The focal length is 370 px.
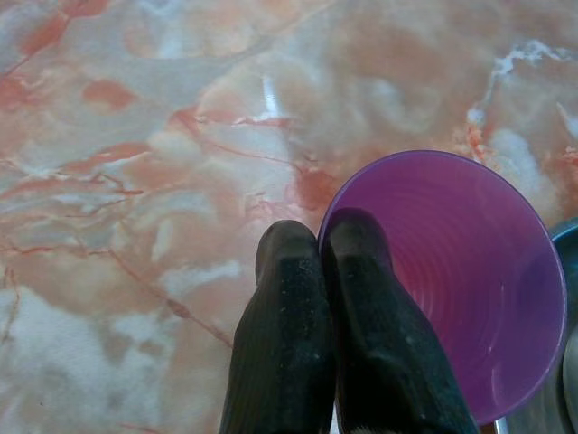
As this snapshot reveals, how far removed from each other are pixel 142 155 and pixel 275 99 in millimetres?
84

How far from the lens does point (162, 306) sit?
0.17 metres

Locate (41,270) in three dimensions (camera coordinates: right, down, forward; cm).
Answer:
(-11.6, 2.4, 17.1)

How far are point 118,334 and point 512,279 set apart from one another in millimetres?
159

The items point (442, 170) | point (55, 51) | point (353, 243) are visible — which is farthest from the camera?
point (55, 51)

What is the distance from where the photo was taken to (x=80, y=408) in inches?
6.03

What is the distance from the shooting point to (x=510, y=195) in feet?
0.37

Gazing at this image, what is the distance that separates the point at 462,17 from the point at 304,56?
0.13 meters

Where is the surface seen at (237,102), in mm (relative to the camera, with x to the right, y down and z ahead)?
(-32, -69, 219)

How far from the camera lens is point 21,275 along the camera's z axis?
0.17 metres

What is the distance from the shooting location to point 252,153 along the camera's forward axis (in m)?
0.21

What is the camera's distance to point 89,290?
170 millimetres

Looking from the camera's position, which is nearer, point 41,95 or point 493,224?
point 493,224

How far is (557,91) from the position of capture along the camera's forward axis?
0.853 feet

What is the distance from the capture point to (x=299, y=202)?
20.1 centimetres

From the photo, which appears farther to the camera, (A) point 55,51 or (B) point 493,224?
(A) point 55,51

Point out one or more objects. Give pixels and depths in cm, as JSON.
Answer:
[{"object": "cup", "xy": [461, 280], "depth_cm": 13.4}]

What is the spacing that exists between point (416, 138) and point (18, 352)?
0.761 feet
